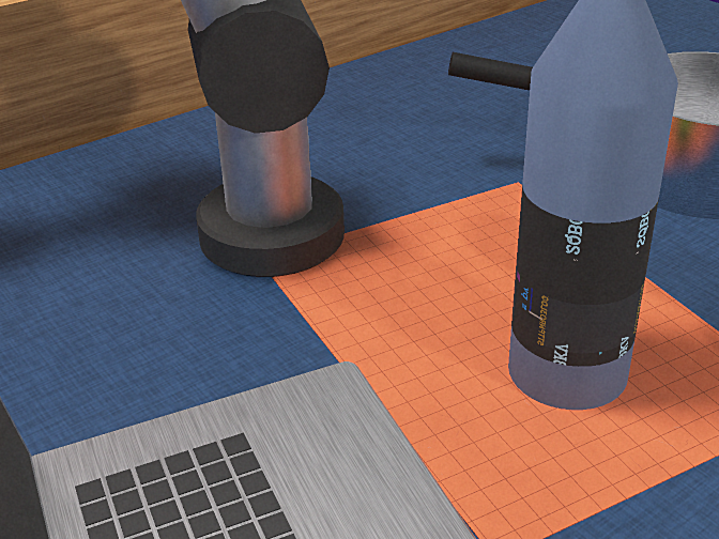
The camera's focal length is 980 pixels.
In this image, which is closer: the spot at (254, 471) or the pot at (710, 152)? the spot at (254, 471)
Assess if the spot at (280, 306) is at a larger distance from the camera than the spot at (585, 400). yes
what depth is the spot at (316, 13) at
Answer in metres. 1.176 meters
If I drew a straight line from the spot at (316, 13) to the pot at (710, 152), how long would it be (metres)? 0.523 meters
How much distance lies between the spot at (254, 471) and the spot at (528, 222), point to point (metres)? 0.238 meters
how far apart the spot at (280, 306) and the spot at (585, 400)
Answer in metres. 0.259 meters
What's the camera's distance to the spot at (57, 502) (metres)? 0.617 meters
